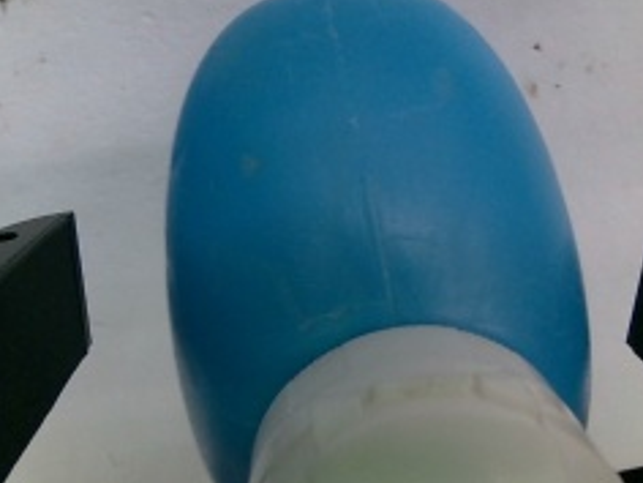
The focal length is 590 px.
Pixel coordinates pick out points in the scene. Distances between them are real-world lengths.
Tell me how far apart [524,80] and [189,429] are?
7.86 inches

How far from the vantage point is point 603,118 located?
0.225 m

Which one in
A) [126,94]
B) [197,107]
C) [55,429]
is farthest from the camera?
[55,429]

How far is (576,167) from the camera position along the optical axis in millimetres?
231

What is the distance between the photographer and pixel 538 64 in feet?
0.714

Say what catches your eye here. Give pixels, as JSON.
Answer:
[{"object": "bottle", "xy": [374, 211]}, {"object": "white ribbed cap", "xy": [437, 457]}]

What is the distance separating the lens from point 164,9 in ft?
0.674

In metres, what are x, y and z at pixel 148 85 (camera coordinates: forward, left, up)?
(0.214, 0.064, 0.057)

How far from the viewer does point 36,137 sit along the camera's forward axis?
0.713ft

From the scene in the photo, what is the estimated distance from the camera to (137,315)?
9.53 inches

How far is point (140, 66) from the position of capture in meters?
0.211

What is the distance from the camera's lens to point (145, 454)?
10.38 inches

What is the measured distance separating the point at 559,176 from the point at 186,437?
19.2 centimetres

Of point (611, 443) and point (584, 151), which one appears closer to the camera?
point (584, 151)

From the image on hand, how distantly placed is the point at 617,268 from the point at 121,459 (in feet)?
0.749

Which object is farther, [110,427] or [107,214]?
[110,427]

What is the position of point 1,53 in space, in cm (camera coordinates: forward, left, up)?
(20.7, 11.5, 6.8)

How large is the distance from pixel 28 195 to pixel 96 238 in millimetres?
30
